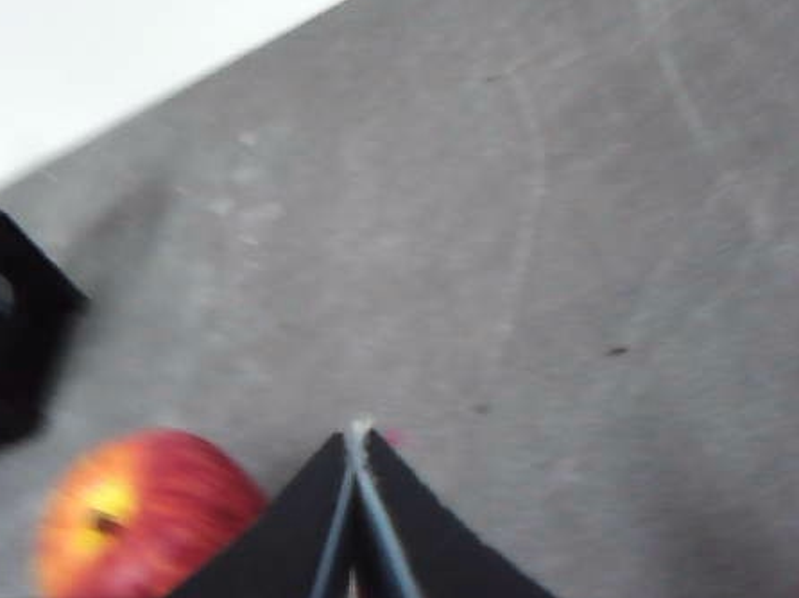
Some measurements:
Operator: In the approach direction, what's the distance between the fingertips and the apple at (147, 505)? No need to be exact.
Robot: approx. 0.08 meters
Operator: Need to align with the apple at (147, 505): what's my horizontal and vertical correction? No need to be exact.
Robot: 0.06 meters to the left and 0.07 meters down
